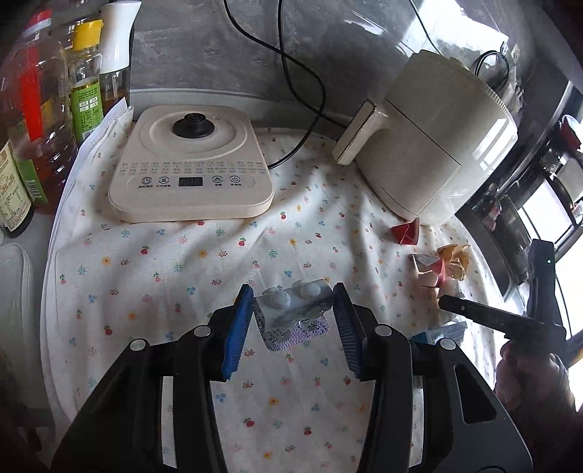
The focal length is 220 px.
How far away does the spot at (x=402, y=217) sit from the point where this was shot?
317 millimetres
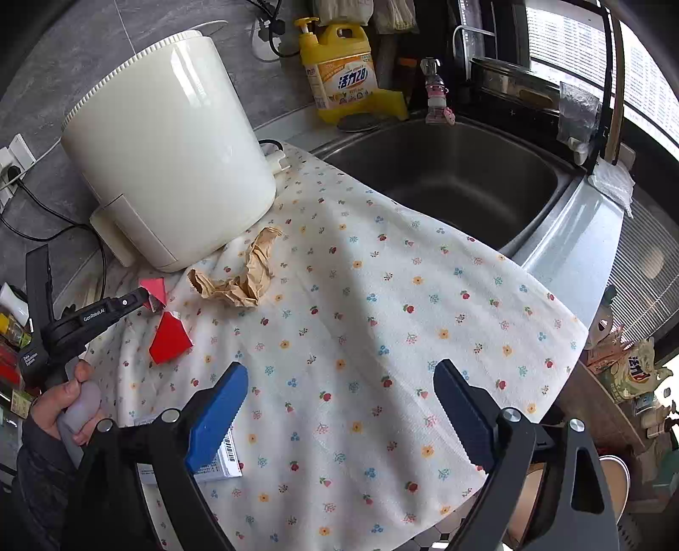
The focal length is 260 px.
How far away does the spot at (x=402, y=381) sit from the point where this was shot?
156 millimetres
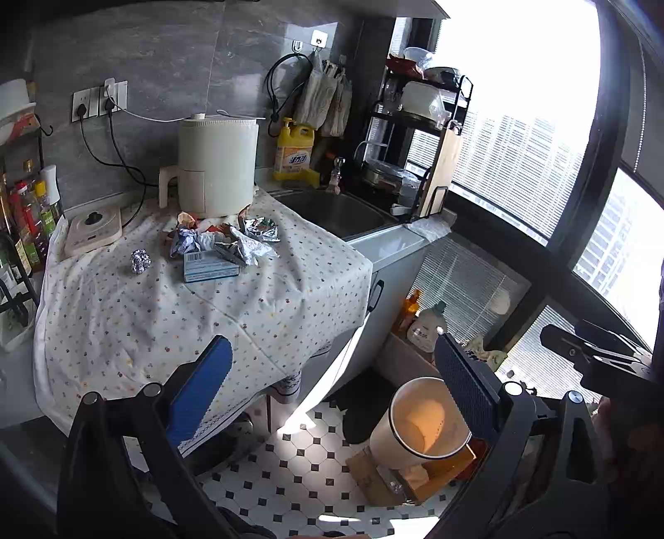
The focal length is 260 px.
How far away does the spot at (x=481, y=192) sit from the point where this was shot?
827 millimetres
